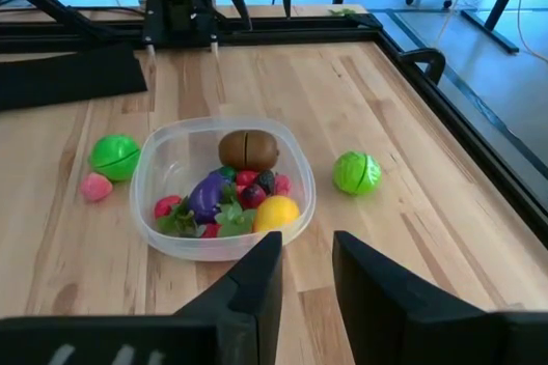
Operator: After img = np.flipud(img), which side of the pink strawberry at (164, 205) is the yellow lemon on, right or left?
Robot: right
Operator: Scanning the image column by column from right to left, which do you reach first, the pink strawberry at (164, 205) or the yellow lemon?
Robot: the yellow lemon
